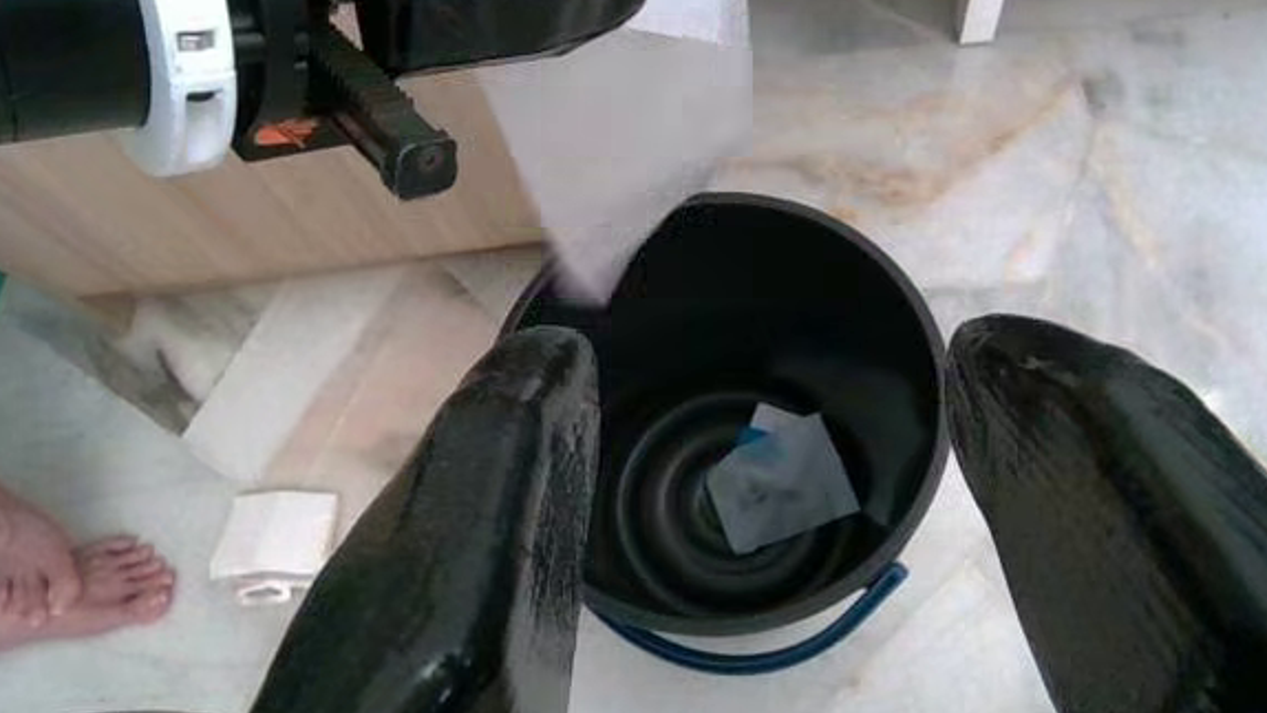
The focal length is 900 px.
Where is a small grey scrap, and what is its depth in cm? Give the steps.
Location: (784, 477)
Opposite edges: (716, 508), (839, 459)
Size in the image = √((839 - 716)² + (508 - 459)²) = 132 px
Physical size ≈ 11.6 cm
Distance = focal length × physical size / size in the image = 900 × 11.6 / 132 = 79.1 cm
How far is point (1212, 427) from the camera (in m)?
0.068
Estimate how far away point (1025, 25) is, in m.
0.971
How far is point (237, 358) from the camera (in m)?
0.932
